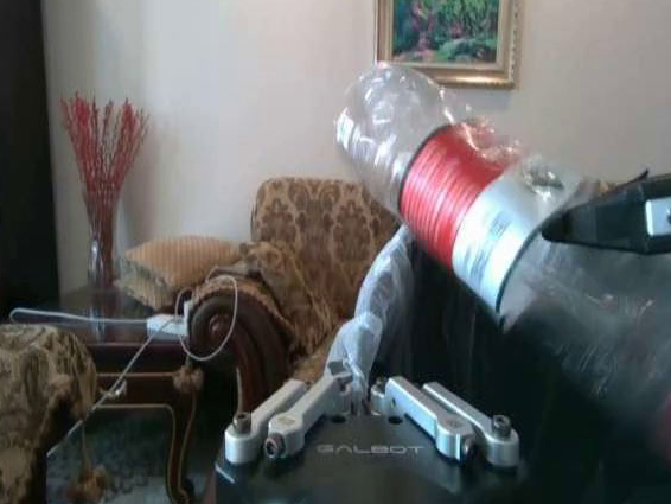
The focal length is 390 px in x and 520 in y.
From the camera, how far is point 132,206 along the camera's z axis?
2.180m

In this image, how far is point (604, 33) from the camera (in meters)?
2.197

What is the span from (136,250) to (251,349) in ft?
2.724

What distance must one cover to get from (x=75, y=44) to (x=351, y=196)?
5.436 ft

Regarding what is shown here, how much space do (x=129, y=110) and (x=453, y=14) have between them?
184.2cm

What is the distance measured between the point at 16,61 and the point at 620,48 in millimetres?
3259

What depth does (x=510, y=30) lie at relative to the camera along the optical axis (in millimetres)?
2149

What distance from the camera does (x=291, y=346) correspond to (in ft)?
4.628

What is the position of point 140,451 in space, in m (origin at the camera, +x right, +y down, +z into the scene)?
(-0.888, 0.679, 1.757)

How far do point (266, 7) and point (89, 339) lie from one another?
1.535 m

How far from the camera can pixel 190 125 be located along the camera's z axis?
2.158m

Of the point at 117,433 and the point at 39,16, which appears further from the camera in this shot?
the point at 39,16

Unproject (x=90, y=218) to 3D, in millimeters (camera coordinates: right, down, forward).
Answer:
(-1256, -128, 1969)

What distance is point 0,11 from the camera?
1.800 meters

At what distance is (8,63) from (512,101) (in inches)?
103.48

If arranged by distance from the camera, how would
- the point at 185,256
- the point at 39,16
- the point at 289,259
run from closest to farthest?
1. the point at 289,259
2. the point at 185,256
3. the point at 39,16

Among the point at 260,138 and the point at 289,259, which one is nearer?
the point at 289,259

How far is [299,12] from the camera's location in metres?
2.130

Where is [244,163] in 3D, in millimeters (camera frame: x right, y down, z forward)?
(-516, -380, 2184)

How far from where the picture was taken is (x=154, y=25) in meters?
2.109

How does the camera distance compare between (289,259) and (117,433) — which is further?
(117,433)

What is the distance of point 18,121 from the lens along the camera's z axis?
1.902 meters

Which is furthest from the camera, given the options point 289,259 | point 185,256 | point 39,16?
point 39,16
